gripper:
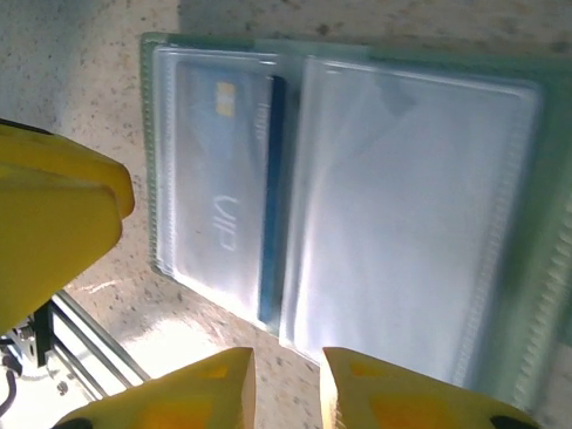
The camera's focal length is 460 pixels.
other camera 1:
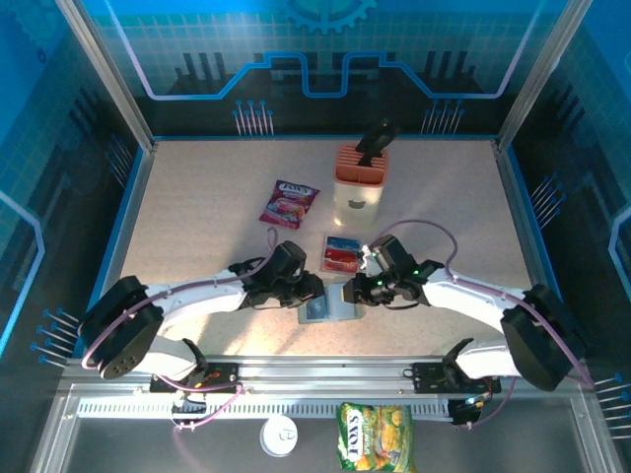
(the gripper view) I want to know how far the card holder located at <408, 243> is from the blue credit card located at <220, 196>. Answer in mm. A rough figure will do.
71 mm
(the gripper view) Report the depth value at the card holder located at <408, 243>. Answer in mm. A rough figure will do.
120 mm
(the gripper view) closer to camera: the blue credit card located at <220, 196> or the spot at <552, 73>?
the spot at <552, 73>
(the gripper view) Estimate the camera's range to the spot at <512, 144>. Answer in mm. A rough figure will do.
98 mm
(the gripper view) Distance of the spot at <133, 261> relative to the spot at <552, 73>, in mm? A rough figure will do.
202 mm
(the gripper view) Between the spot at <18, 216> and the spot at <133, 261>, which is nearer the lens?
the spot at <18, 216>
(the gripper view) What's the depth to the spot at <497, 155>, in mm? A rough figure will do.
101 mm
